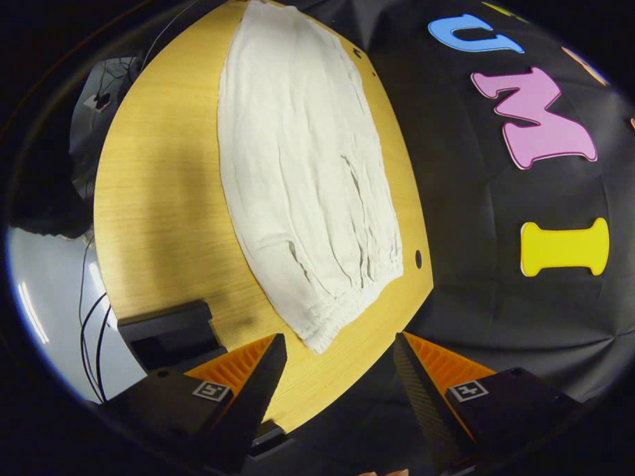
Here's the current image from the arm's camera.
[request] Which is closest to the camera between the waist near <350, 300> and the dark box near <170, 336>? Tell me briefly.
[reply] The dark box, by the look of it.
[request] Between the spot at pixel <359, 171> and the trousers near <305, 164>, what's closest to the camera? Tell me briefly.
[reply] The trousers near <305, 164> is closest.
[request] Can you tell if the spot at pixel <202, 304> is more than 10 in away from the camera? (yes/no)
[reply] No.
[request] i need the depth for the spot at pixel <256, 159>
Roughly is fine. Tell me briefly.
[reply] Roughly 8 in from the viewpoint.
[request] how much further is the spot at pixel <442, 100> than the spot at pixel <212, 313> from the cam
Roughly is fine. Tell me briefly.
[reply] 15 in more distance.
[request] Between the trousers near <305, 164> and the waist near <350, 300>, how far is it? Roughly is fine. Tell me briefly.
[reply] Roughly 8 in in a straight line.
